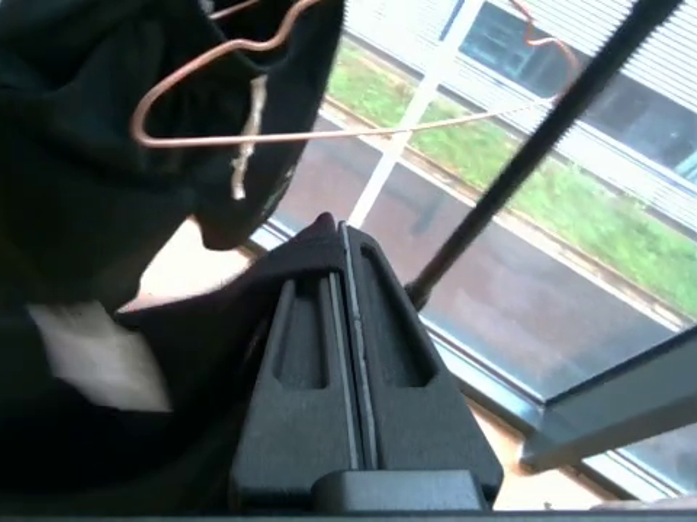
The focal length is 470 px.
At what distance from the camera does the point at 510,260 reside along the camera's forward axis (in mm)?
1237

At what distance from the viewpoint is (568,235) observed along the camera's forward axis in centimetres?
112.3

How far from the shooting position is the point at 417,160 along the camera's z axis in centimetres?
113.6

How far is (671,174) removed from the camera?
37.28 inches

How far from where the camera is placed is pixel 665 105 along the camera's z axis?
34.28 inches

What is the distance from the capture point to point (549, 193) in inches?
42.03

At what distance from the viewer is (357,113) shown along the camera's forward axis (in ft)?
3.645

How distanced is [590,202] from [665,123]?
0.203m

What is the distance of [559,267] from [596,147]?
330 millimetres

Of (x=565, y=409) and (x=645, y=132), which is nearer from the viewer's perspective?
(x=645, y=132)

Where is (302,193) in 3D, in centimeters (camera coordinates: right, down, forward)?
(-13.4, -19.5, 136.6)

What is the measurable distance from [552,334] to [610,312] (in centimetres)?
16.6

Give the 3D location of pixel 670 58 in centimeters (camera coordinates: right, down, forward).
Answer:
(51.9, -32.9, 82.0)

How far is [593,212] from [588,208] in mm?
13

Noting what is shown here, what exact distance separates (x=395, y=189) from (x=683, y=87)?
23.06 inches

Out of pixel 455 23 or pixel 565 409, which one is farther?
pixel 565 409

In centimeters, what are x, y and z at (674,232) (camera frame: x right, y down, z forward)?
(65.4, -5.7, 102.1)

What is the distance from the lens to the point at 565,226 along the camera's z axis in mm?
1112

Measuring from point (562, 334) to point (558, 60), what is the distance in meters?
0.735

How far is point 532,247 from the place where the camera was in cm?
118.5
